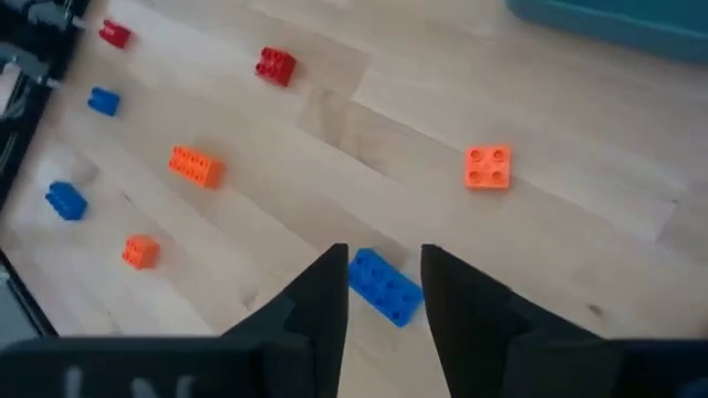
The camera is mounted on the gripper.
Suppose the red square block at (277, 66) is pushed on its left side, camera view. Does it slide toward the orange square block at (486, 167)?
yes
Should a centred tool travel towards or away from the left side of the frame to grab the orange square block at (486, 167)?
away from
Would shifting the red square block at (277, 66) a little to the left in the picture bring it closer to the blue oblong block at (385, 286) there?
no
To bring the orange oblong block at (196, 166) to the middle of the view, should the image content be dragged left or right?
right
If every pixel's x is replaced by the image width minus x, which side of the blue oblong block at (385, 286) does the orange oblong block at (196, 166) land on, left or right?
right
